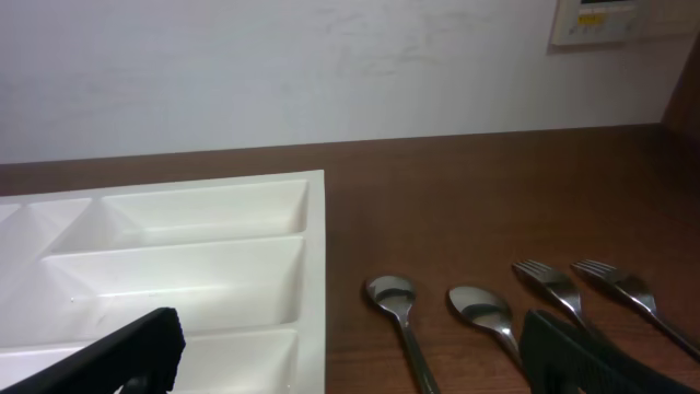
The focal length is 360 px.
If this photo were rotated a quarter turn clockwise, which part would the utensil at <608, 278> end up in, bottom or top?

bottom

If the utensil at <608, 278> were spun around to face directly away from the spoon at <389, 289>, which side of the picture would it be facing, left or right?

right

